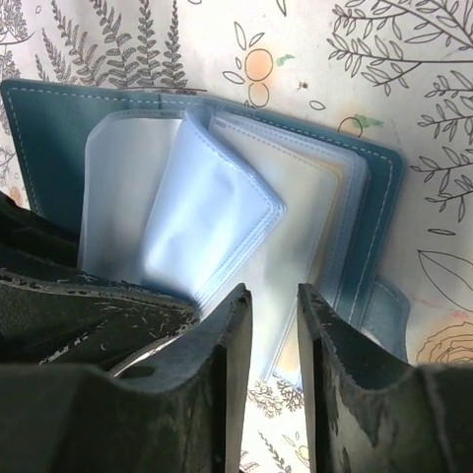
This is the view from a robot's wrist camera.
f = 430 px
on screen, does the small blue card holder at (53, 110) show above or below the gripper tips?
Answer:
above
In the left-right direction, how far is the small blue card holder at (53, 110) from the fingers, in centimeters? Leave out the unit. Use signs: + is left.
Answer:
8.6
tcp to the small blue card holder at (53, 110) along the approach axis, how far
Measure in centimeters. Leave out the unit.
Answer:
6.2
